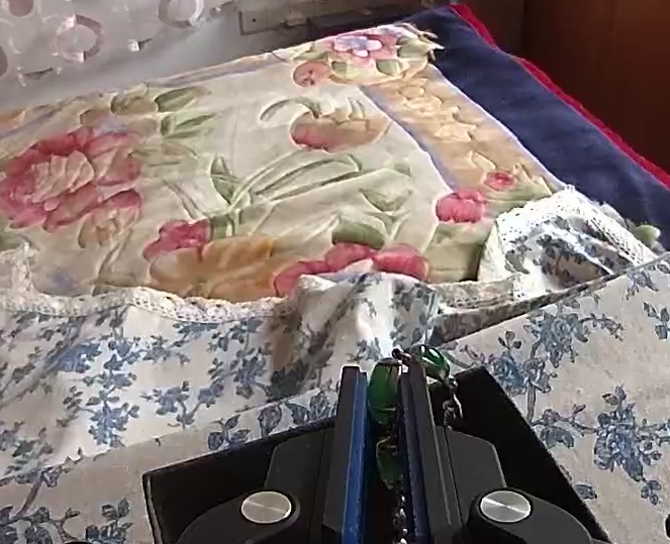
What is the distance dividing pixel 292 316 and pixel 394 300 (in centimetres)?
11.6

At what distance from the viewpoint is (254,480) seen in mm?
201

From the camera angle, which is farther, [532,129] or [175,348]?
[532,129]

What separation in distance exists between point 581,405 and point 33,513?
9.96 inches

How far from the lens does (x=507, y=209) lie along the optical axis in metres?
0.831

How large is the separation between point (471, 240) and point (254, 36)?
145.7cm

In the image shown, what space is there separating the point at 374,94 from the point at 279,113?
0.181 metres

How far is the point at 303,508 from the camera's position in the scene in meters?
0.086

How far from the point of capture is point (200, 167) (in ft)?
3.172

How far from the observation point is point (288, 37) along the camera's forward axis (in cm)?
198.8

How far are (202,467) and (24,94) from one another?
6.251 feet

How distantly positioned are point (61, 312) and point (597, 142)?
848 mm

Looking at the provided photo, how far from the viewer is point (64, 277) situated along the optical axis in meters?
0.779

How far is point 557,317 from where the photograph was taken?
307mm

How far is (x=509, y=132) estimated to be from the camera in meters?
1.000

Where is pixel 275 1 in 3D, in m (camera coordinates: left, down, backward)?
(0.205, -0.875, -1.884)

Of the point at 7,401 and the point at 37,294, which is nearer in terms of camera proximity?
the point at 7,401

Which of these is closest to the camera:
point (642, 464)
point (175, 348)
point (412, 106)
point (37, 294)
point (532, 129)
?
point (642, 464)

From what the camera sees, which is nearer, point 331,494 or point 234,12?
point 331,494

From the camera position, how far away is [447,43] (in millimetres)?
1241

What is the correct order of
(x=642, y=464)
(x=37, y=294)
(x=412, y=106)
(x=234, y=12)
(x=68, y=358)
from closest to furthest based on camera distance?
(x=642, y=464) < (x=68, y=358) < (x=37, y=294) < (x=412, y=106) < (x=234, y=12)

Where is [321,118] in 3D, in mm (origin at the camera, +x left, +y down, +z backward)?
(24, -265, -1054)

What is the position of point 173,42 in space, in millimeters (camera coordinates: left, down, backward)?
(529, -725, -1855)
